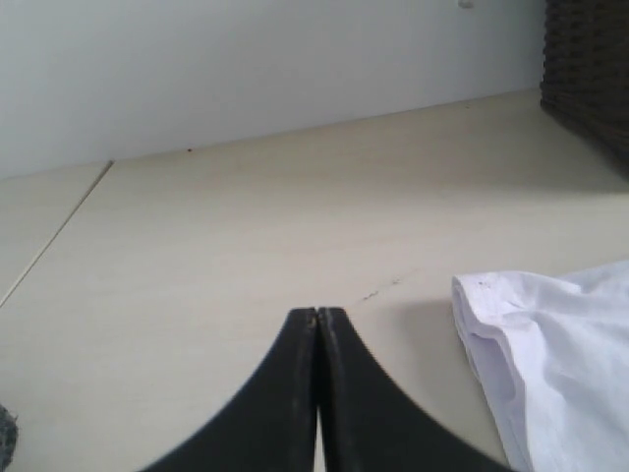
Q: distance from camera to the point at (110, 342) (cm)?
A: 38.2
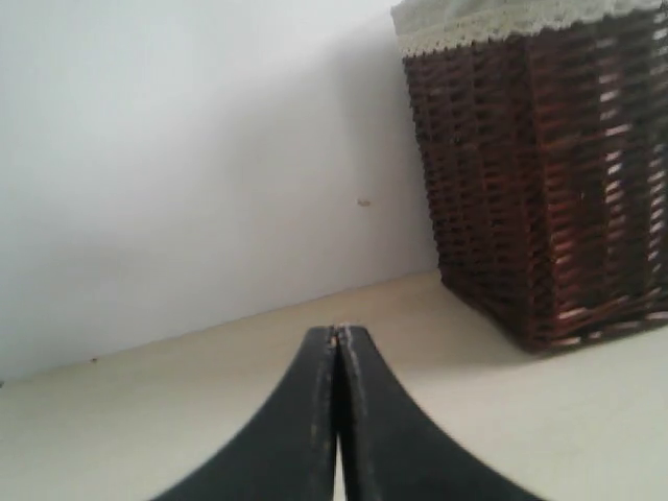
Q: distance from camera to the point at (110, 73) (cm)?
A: 60.1
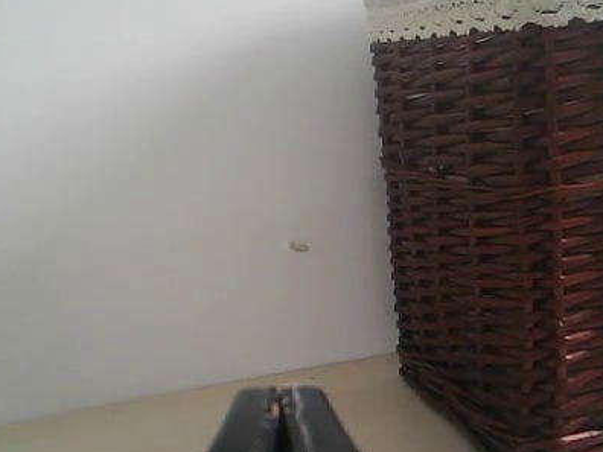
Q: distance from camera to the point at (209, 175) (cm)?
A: 67.1
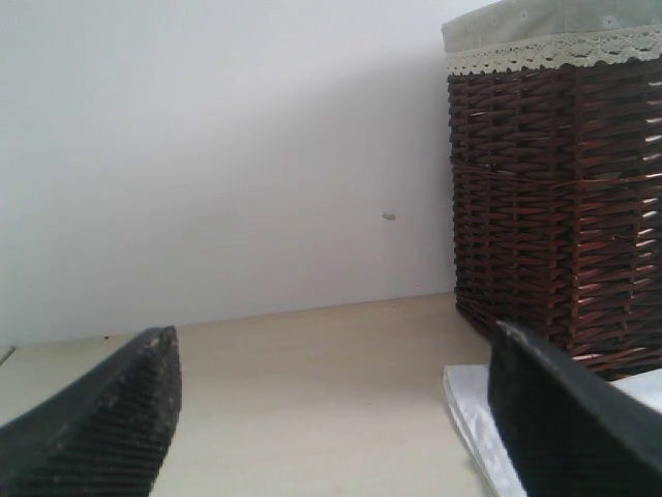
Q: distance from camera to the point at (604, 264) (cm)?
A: 44.3
